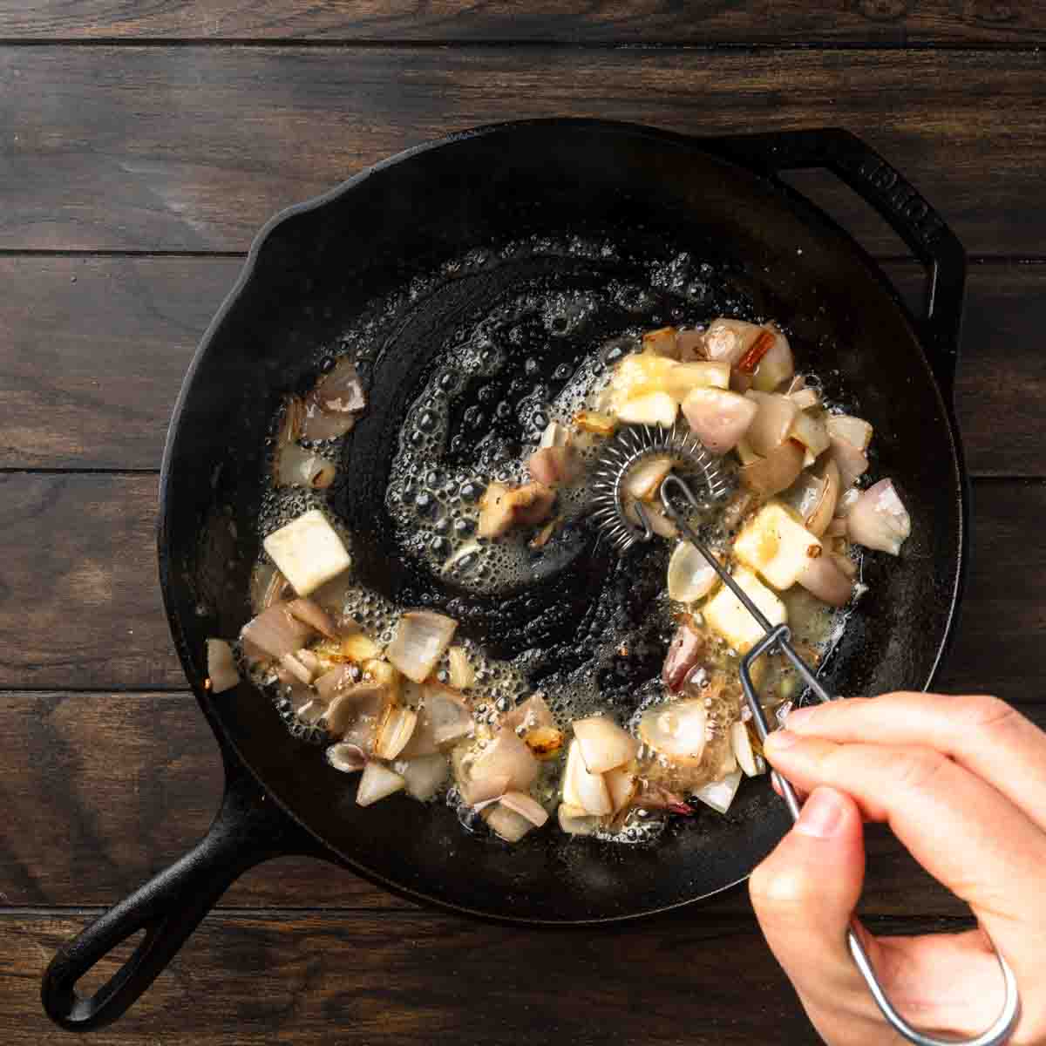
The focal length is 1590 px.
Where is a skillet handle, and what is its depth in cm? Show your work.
Position in the image: (171, 905)
Edge pixels: (53, 1020), (275, 804)
Apparent span = √((275 − 53)² + (1020 − 804)²) = 310 px
Real span ≈ 10.9 cm
Distance = focal length × real span / apparent span = 1590 × 10.9 / 310 = 55.9 cm
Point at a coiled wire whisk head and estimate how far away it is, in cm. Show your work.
Position in the image: (629, 458)
Edge pixels: (592, 509), (699, 440)
Apparent span = √((699 − 592)² + (509 − 440)²) = 127 px
Real span ≈ 5.1 cm
Distance = focal length × real span / apparent span = 1590 × 5.1 / 127 = 63.9 cm
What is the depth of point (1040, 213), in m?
0.63
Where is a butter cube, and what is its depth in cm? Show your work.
Position in the image: (776, 546)
Edge pixels: (751, 521), (802, 570)
Apparent span = √((802 − 751)² + (570 − 521)²) = 71 px
Real span ≈ 2.8 cm
Distance = focal length × real span / apparent span = 1590 × 2.8 / 71 = 62.7 cm
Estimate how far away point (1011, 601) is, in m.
0.64
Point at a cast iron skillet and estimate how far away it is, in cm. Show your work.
Position in the image: (381, 258)
Edge pixels: (48, 1011), (845, 132)
Apparent span = √((845 − 48)² + (1011 − 132)²) = 1187 px
Real span ≈ 46.3 cm
Distance = focal length × real span / apparent span = 1590 × 46.3 / 1187 = 62.0 cm
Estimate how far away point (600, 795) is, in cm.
61.5
